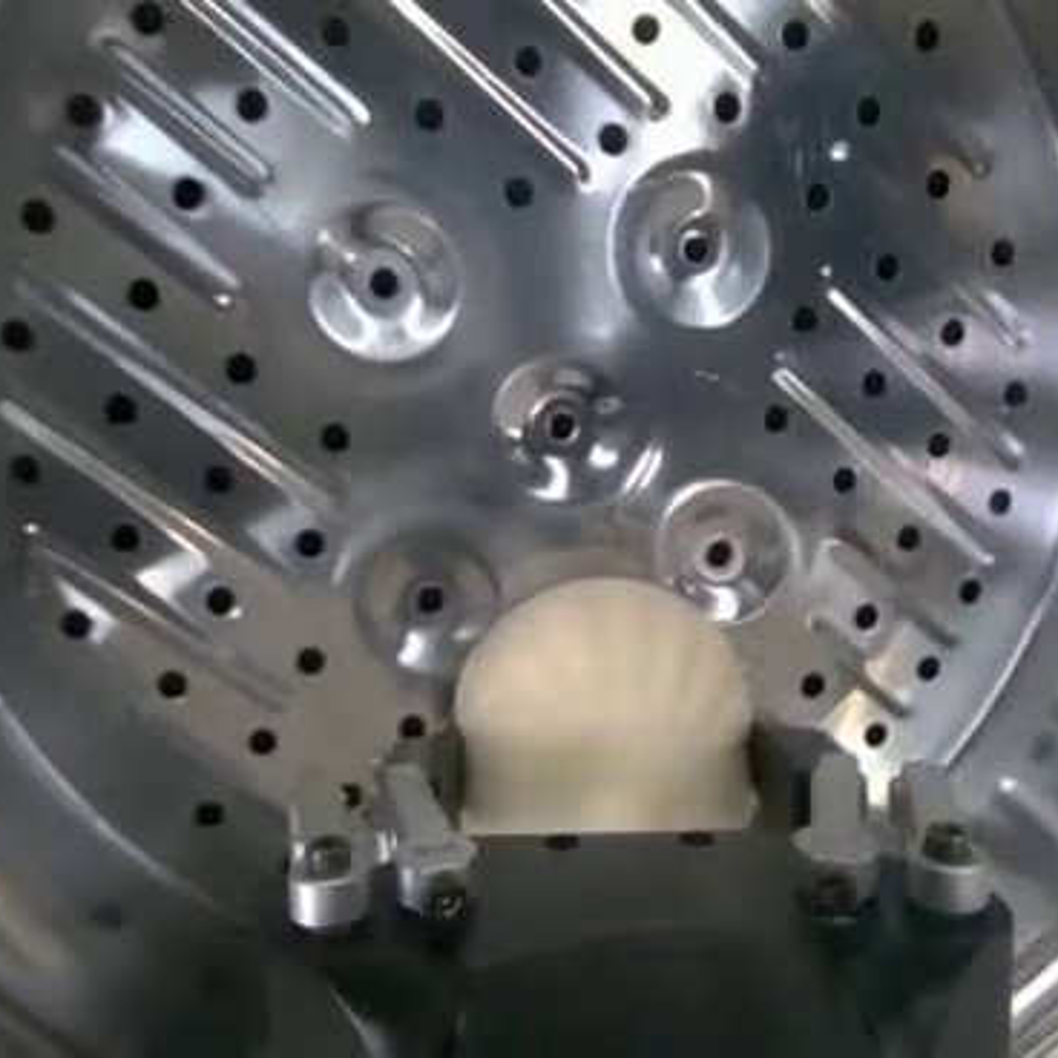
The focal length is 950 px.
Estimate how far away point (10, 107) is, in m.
0.186
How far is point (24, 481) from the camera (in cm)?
20.4
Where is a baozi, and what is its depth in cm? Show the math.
Position in the image: (608, 705)
Opposite edges: (455, 712), (748, 700)
Size in pixels = sqrt((748 - 455)^2 + (712 - 700)^2) = 293 px
Physical size ≈ 6.8 cm
Depth = focal length * physical size / size in pixels = 950 * 6.8 / 293 = 22.0 cm
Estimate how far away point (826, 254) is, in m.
0.231
